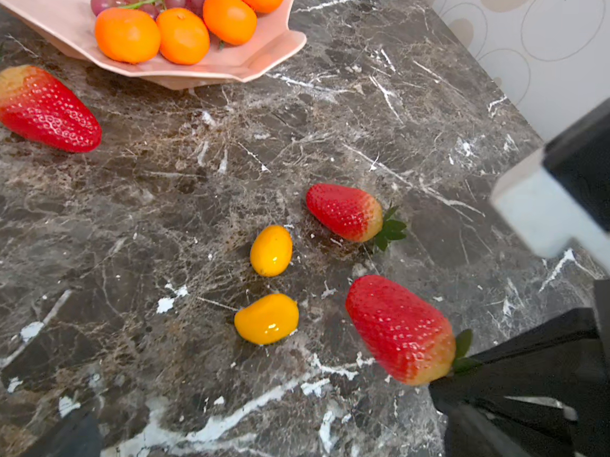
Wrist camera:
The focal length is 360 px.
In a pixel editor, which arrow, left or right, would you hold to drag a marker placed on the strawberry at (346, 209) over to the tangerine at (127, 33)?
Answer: Left
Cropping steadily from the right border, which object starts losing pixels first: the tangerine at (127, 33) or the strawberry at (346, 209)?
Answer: The strawberry
